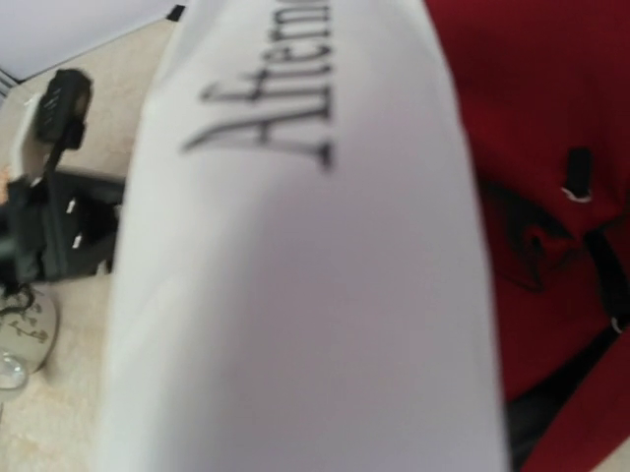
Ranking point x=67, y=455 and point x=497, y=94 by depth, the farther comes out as point x=67, y=455.
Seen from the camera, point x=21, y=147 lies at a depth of 29.8 cm.
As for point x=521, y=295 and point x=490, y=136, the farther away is point x=490, y=136.
